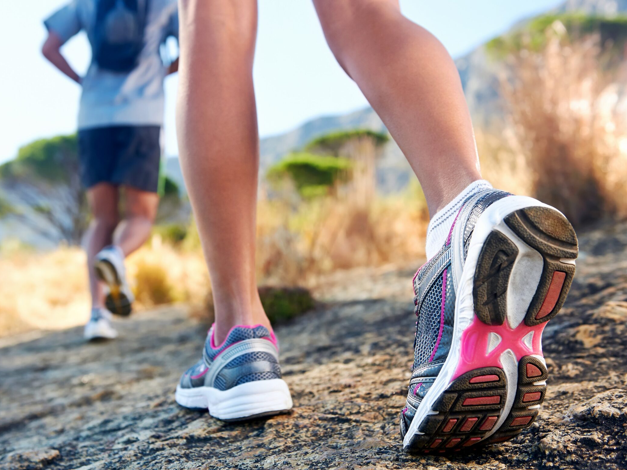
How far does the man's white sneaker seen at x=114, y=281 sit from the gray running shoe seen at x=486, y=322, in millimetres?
1603 mm
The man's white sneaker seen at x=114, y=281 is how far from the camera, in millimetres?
2023 mm
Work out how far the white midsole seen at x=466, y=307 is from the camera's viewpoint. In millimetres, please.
567 mm
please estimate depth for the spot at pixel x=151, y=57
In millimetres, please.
2220 mm
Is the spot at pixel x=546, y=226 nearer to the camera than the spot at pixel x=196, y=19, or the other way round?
the spot at pixel x=546, y=226
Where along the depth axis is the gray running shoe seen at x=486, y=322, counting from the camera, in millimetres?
555 mm
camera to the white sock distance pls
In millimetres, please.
628 mm
